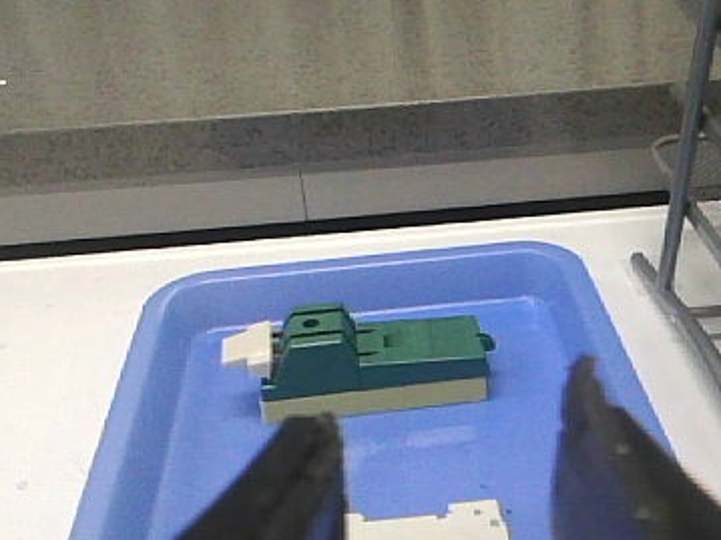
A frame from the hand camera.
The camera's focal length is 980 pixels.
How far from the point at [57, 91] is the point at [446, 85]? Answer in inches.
Roughly 11.4 in.
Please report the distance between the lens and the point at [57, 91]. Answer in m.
Roughly 0.751 m.
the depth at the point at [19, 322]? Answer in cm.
Roughly 65.1 cm.
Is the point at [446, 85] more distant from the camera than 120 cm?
Nope.
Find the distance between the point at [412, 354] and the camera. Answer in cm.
Roughly 51.8 cm.
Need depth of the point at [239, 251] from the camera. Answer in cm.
Roughly 70.8 cm.
